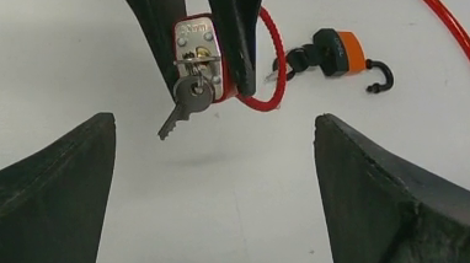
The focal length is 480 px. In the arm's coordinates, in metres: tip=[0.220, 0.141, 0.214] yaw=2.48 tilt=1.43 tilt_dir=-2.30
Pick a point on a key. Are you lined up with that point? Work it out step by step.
Key: pixel (193, 95)
Spot straight below the gripper: (95, 246)
Error right in the picture ≈ 0.000 m
Error up in the picture ≈ 0.021 m
Picture right, in the arm's axes = (cos(yaw), sin(yaw)) = (cos(2.48), sin(2.48)) = (-0.789, 0.614)
Picture up, in the arm's axes = (-sin(yaw), cos(yaw)) = (-0.614, -0.789)
Move = error right × picture right + error up × picture up = 0.000 × (-0.789, 0.614) + 0.021 × (-0.614, -0.789) = (-0.013, -0.017) m
Goal = tip + move = (0.220, 0.141) + (-0.013, -0.017) = (0.207, 0.124) m
Distance to move = √((-0.013)² + (-0.017)²) = 0.021 m
Lined up (within 0.02 m)? 0.021 ≥ 0.02, so no
